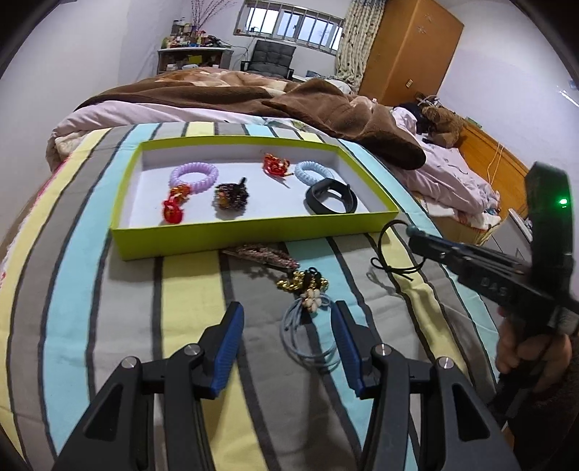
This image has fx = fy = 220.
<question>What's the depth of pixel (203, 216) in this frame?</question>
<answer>18.8 cm or so.</answer>
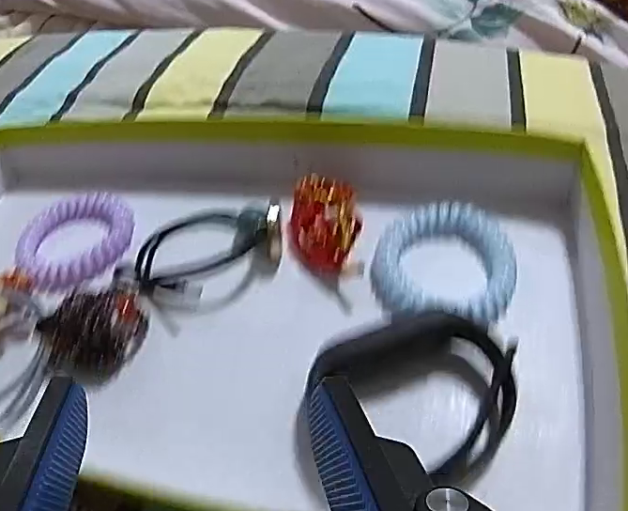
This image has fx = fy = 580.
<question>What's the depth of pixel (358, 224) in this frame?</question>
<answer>21.4 cm or so.</answer>
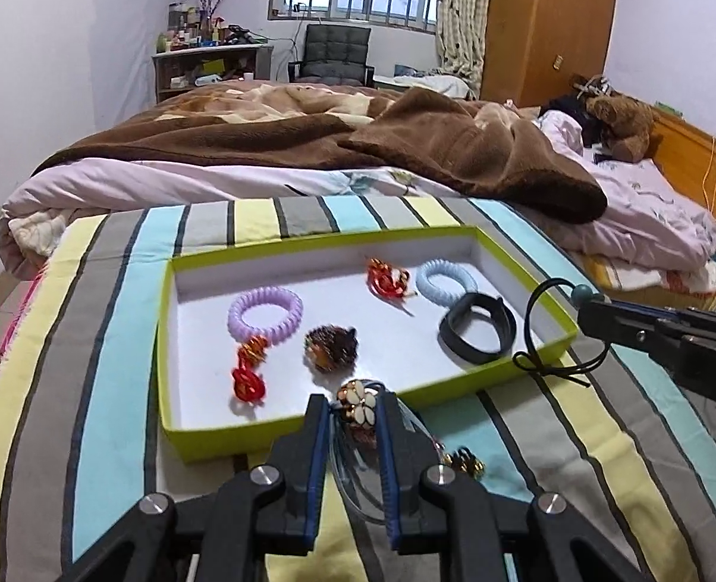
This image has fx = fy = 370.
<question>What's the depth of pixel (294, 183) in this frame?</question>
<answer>54.7 cm or so.</answer>
